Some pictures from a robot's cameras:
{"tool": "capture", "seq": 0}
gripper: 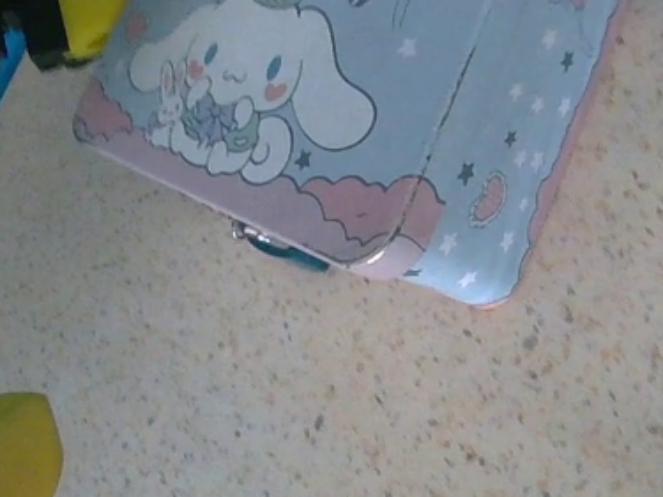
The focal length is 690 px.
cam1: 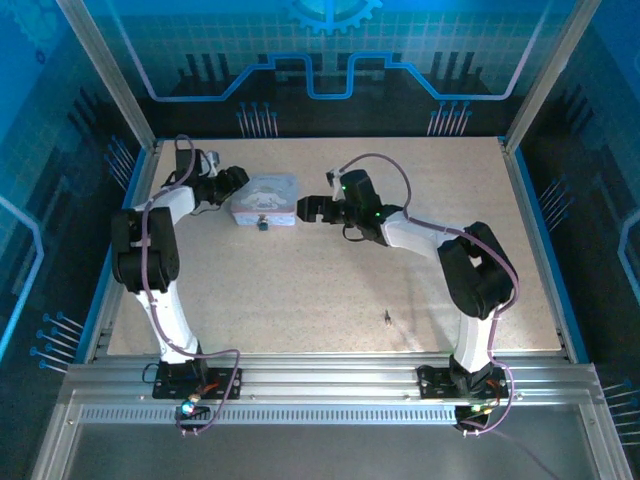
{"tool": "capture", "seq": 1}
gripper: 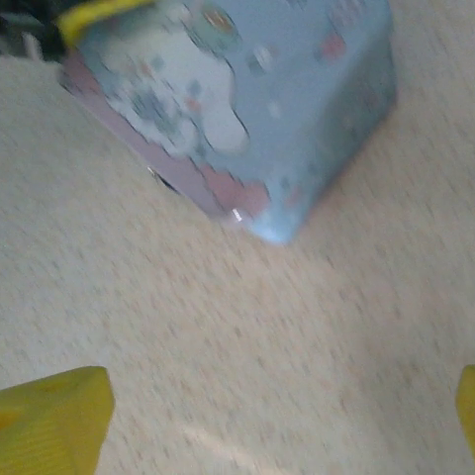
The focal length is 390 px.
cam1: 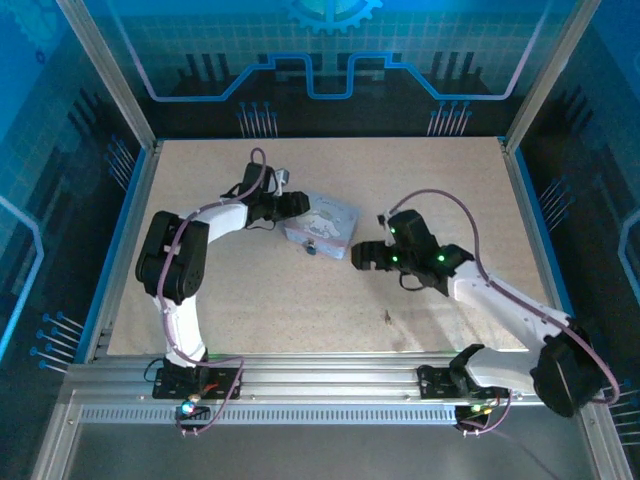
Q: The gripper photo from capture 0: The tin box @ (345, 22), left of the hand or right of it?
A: Left.
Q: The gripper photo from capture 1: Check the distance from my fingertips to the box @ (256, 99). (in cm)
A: Approximately 13.8 cm.
